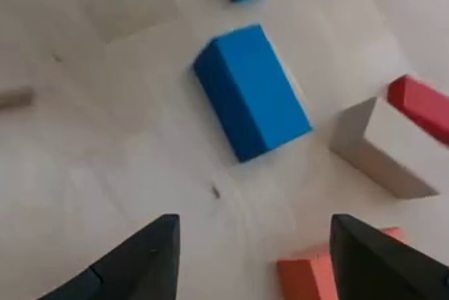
### What advance is still needed to bring the fingertips level with the orange block at (317, 287)?
~7 centimeters

### How far does the red block at (439, 114) sit to either side of the jaws?
right: 13 centimeters

### Hey, is the hand aimed at the tan block at (385, 151) to within about 5 centimeters?
no

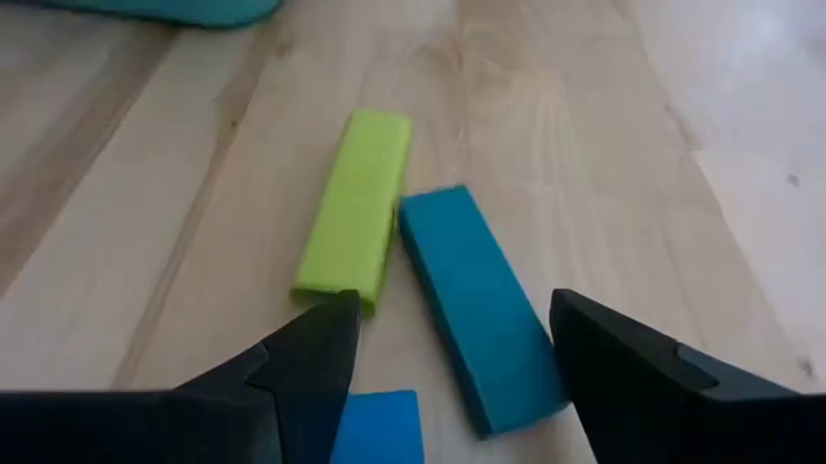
### What advance is still needed to bring the fingertips level with the lime-green bar at (355, 213)?
~3 centimeters

### How far does the blue block at (381, 425) sit to either side of the jaws?
left: 2 centimeters

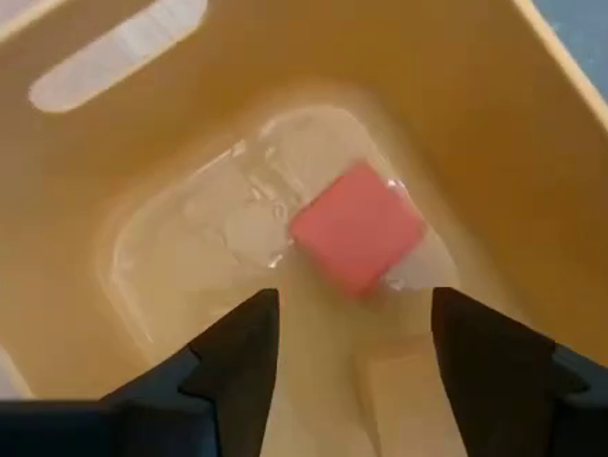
### What advance is still needed to bring the fingertips level with the small red cube at (355, 231)?
~2 centimeters

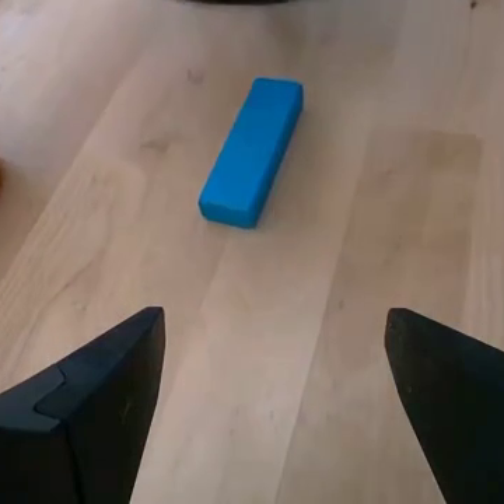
### What advance is still needed to bring the fingertips level with the blue brick at (252, 132)?
~11 centimeters

